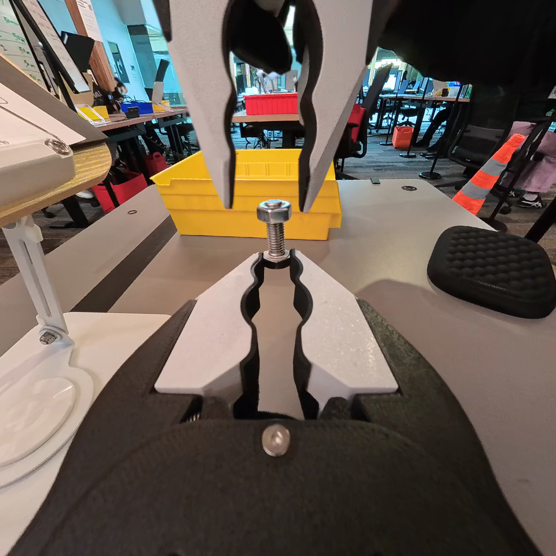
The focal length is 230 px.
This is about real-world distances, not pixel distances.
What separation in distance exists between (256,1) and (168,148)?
3916mm

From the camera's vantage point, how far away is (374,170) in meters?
3.202

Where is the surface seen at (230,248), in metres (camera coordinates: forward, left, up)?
(0.382, 0.077, 0.049)

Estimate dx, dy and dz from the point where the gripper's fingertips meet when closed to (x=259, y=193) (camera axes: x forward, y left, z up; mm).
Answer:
(193, 27, 109)

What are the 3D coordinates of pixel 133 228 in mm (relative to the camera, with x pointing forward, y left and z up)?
(451, 279, 96)

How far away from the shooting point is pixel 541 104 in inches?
62.02

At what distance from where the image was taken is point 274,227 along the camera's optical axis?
121mm

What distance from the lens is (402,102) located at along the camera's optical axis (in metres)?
4.728

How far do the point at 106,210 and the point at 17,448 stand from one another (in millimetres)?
2684

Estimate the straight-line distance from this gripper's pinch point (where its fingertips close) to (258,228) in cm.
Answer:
25.0

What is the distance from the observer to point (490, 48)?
0.194m

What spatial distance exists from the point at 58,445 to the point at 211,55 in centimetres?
25.4

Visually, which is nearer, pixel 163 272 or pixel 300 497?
pixel 300 497

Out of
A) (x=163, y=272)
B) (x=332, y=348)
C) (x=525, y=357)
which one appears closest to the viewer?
(x=332, y=348)

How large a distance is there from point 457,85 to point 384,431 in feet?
16.194

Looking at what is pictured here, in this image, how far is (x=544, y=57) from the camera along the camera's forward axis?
0.641 feet

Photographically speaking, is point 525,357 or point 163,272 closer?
point 525,357

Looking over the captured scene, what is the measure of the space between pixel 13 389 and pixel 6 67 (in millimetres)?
253

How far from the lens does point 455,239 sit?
0.345m

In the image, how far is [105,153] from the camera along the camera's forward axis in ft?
0.653

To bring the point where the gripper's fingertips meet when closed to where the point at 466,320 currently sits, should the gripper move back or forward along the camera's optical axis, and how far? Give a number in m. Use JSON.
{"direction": "forward", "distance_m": 0.102}

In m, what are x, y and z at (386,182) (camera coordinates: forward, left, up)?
(0.620, -0.287, 0.254)

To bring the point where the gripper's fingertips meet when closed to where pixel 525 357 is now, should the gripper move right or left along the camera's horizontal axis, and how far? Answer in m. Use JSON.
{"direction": "right", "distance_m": 0.230}

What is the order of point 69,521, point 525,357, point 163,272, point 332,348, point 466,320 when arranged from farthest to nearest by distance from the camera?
1. point 163,272
2. point 466,320
3. point 525,357
4. point 332,348
5. point 69,521

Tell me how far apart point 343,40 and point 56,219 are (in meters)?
2.989

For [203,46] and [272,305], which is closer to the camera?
[203,46]

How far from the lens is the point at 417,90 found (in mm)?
4458
